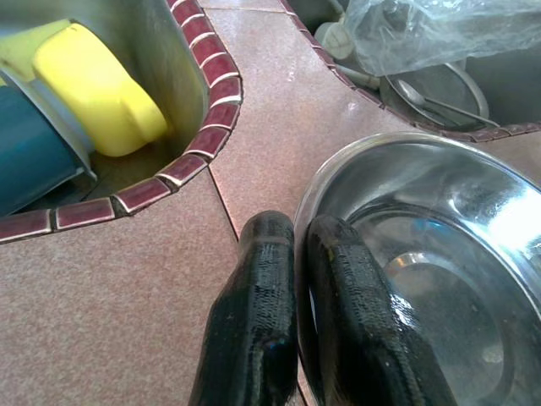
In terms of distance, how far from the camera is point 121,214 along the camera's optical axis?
0.123m

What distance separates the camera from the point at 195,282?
0.116m

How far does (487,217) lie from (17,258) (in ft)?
0.623

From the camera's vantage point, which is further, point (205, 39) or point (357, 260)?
point (205, 39)

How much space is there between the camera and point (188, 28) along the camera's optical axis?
0.683ft

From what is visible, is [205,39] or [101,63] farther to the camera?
[101,63]

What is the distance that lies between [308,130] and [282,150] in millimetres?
23

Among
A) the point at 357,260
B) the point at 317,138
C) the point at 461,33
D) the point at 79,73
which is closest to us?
the point at 357,260

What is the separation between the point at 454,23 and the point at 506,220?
346 millimetres

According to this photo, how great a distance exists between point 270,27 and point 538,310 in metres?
0.217

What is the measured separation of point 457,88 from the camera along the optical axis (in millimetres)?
502

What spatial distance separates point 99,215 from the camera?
12.1 cm

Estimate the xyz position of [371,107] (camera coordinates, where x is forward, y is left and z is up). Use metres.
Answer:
(0.204, -0.060, 0.057)

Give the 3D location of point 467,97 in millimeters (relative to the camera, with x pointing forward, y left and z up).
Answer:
(494, -287, 154)

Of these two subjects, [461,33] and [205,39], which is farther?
[461,33]

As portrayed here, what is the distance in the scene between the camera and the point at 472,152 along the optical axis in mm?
151

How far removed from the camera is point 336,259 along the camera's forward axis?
0.072 meters

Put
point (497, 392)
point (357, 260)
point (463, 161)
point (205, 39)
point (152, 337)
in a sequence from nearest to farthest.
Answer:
point (357, 260) → point (152, 337) → point (497, 392) → point (463, 161) → point (205, 39)

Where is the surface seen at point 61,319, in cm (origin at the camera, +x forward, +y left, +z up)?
(9.9, 6.2, -3.5)

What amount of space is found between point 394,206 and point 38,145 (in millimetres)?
235

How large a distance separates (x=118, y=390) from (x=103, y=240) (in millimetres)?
47

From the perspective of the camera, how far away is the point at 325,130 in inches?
7.05

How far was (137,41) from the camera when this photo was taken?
1.020ft
